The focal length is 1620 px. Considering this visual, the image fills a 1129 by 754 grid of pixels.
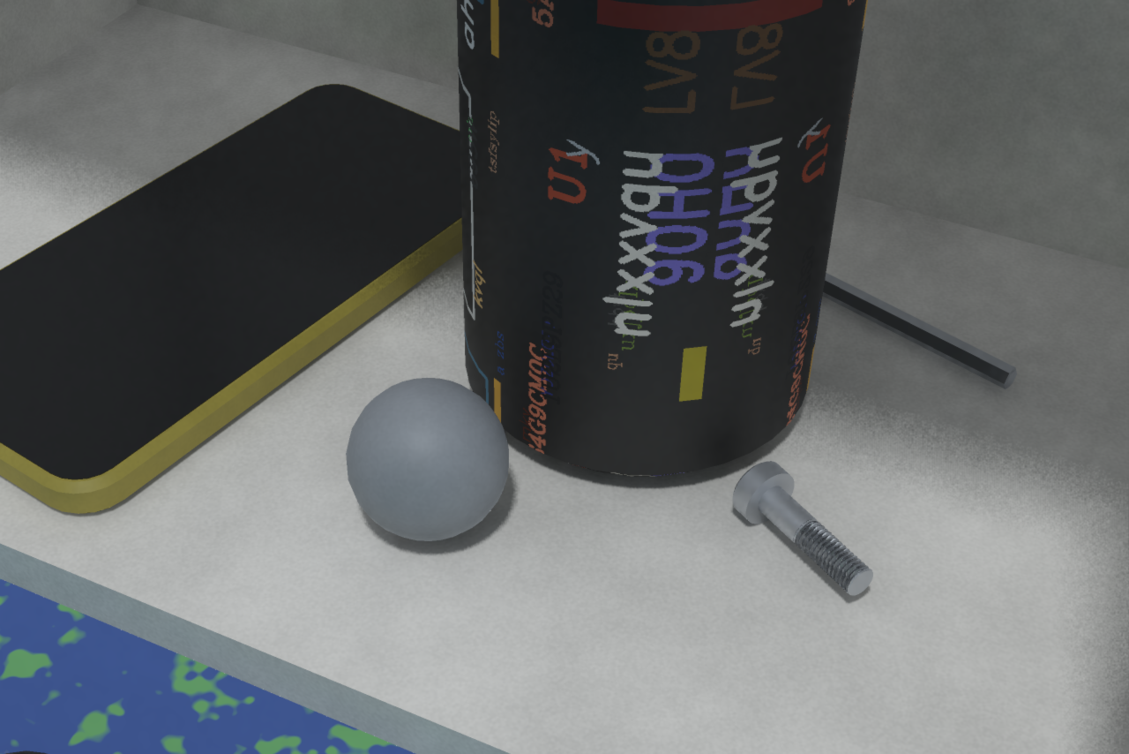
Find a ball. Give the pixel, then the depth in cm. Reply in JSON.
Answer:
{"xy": [427, 459], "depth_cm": 27.5}

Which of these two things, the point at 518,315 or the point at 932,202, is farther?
the point at 932,202

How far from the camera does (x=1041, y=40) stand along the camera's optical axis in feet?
1.12

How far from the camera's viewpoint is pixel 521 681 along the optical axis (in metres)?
0.27

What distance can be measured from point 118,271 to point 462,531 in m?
0.11

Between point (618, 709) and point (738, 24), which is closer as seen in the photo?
point (738, 24)

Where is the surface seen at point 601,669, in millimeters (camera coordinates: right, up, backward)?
(6, -49, -272)

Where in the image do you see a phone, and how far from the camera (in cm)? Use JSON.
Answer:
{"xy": [214, 289], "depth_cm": 33.8}

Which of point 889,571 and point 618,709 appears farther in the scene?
point 889,571

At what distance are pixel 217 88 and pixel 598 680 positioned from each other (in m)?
0.21

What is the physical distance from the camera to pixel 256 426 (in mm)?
317

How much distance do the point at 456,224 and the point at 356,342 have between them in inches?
1.51

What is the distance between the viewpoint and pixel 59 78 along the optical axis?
41.9cm

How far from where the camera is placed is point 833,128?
0.888ft

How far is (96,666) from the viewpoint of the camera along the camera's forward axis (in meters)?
0.28

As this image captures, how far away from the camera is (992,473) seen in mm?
311

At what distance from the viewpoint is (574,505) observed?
0.991 feet

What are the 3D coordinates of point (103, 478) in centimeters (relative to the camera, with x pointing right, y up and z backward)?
(-8.4, -1.9, -29.4)

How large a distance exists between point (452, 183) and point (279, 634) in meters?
0.13
